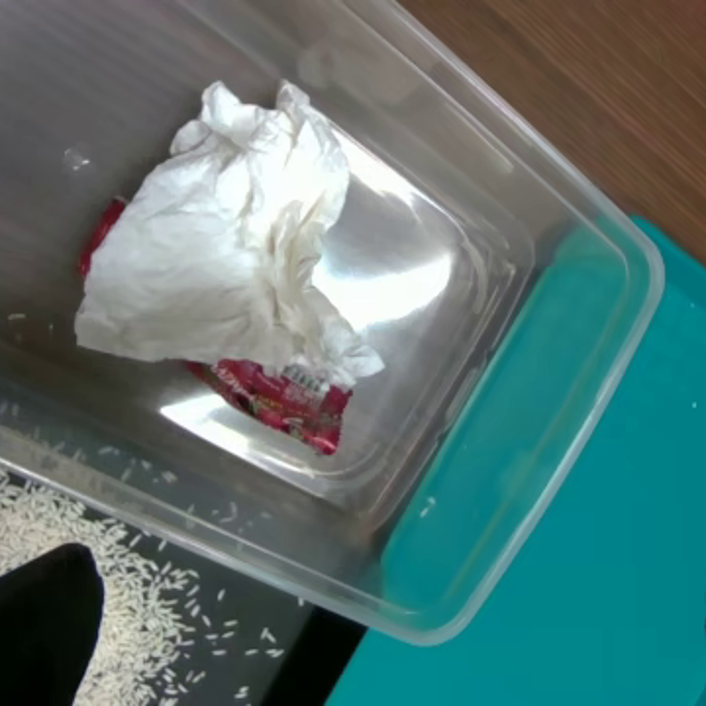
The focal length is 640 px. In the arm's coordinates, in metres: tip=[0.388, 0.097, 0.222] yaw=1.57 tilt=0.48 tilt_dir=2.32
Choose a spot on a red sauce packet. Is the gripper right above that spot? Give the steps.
Red sauce packet: pixel (277, 393)
Going straight down, the gripper lands at: (251, 377)
Offset right in the picture ≈ 0.011 m
Offset up in the picture ≈ -0.007 m
Picture right, in the arm's axes = (cos(yaw), sin(yaw)) = (cos(1.57), sin(1.57)) = (0.001, 1.000)
Picture up, in the arm's axes = (-sin(yaw), cos(yaw)) = (-1.000, 0.001)
Move = offset right * picture right + offset up * picture up = 0.011 * (0.001, 1.000) + (-0.007) * (-1.000, 0.001) = (0.007, 0.011) m
New position = tip + move = (0.388, 0.097) + (0.007, 0.011) = (0.395, 0.108) m
Distance to move = sqrt(0.007^2 + 0.011^2) = 0.013 m
Lined up (within 0.02 m)? 0.013 < 0.02, so yes
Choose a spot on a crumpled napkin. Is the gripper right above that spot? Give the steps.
Crumpled napkin: pixel (240, 224)
Going straight down, the gripper lands at: (251, 377)
Offset right in the picture ≈ -0.003 m
Offset up in the picture ≈ 0.063 m
Picture right, in the arm's axes = (cos(yaw), sin(yaw)) = (cos(1.57), sin(1.57)) = (0.001, 1.000)
Picture up, in the arm's axes = (-sin(yaw), cos(yaw)) = (-1.000, 0.001)
Move = offset right * picture right + offset up * picture up = -0.003 * (0.001, 1.000) + 0.063 * (-1.000, 0.001) = (-0.063, -0.003) m
New position = tip + move = (0.388, 0.097) + (-0.063, -0.003) = (0.325, 0.094) m
Distance to move = sqrt((-0.063)^2 + (-0.003)^2) = 0.063 m
Lined up (within 0.02 m)? 0.063 >= 0.02, so no
